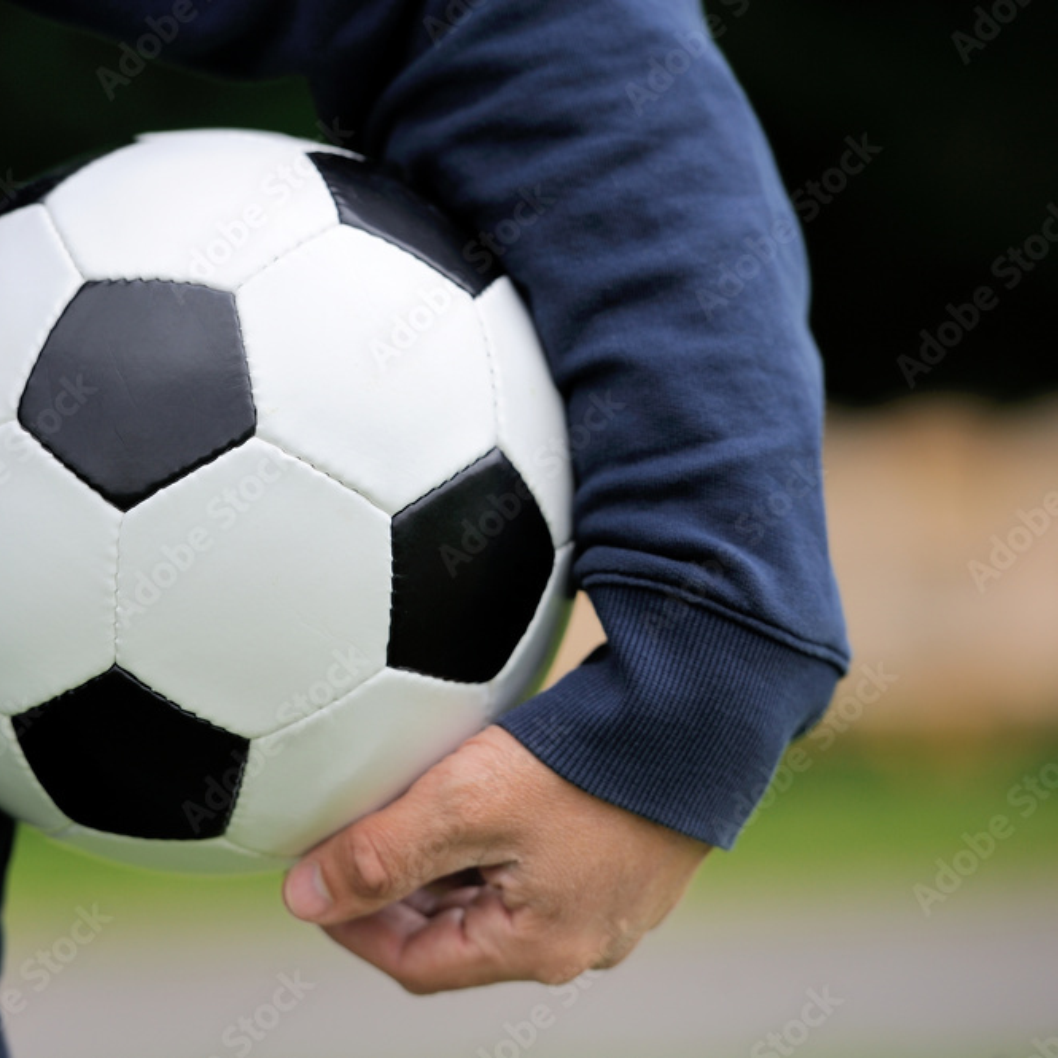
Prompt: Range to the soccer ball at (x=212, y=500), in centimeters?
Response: ~64.7 cm.

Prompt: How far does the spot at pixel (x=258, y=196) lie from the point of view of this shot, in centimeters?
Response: ~68.2 cm.

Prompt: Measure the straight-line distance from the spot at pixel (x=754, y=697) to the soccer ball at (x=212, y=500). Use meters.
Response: ~0.166 m.

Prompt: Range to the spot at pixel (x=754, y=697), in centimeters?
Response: ~65.2 cm.

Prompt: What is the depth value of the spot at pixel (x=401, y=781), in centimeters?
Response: ~68.1 cm.

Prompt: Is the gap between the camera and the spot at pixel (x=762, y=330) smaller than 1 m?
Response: Yes.

